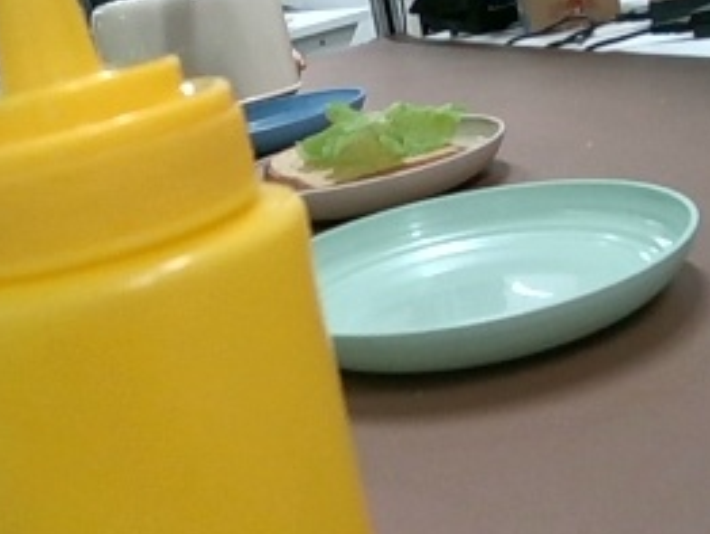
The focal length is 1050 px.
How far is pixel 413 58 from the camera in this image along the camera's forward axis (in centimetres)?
147.7

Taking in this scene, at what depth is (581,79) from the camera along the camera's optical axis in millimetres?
998

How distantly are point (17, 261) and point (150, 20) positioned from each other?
1.194m

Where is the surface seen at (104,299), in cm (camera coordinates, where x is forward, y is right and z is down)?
(9.5, -2.3, 0.3)

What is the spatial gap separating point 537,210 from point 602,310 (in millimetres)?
160

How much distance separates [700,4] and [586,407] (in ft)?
3.559

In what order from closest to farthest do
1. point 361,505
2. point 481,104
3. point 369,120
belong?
point 361,505, point 369,120, point 481,104

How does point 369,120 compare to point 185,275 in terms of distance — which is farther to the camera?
point 369,120

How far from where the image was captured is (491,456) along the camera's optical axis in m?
0.331

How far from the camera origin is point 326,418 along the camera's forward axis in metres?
0.114

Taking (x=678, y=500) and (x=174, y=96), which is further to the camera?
(x=678, y=500)

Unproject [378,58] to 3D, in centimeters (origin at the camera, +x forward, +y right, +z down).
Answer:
(157.8, 3.3, -30.6)

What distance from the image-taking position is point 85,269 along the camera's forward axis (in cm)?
9.7

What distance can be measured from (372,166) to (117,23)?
643mm

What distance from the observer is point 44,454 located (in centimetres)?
10.0

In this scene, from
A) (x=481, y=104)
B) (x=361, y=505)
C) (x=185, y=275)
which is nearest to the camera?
(x=185, y=275)

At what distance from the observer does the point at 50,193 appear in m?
0.095

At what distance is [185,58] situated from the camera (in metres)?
1.238

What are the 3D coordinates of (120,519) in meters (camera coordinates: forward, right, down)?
(0.102, -0.023, 0.025)

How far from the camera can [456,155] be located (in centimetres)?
66.3

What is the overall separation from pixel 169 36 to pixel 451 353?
37.26 inches

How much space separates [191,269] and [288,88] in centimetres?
120.6

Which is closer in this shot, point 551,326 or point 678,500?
point 678,500
